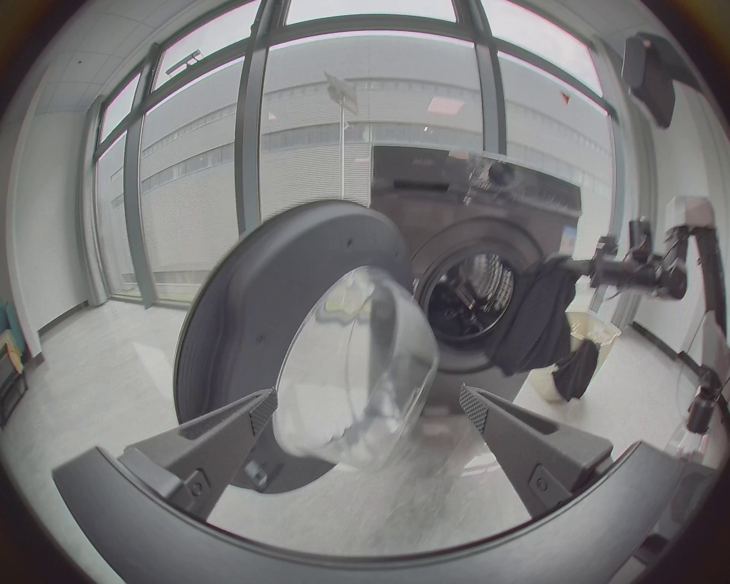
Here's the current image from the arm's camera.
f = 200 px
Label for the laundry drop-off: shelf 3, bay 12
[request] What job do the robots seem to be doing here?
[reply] They seem to be moving dark laundry between a basket and a washing machine.
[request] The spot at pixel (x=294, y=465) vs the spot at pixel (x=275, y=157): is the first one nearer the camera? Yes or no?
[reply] Yes.
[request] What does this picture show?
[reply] It shows a wide-angle view past a gripper's two fingers toward an open washing machine, with a robot arm holding dark cloth beside it.
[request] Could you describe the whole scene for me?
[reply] A dark front-loading washing machine stands with its round door open in a bright room with tall windows. Another robot arm at the right holds dark fabric by the drum opening, and a pale basket with more dark fabric sits on the floor nearby. Two dark gripper fingers reach in from the bottom of the view.
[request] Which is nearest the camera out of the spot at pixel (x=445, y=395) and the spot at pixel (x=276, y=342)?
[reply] The spot at pixel (x=276, y=342).
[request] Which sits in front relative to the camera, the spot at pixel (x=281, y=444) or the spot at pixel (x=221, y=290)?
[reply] The spot at pixel (x=221, y=290).
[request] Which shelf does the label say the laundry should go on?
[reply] The label says shelf 3.
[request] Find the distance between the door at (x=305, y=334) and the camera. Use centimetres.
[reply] 18.4 cm.
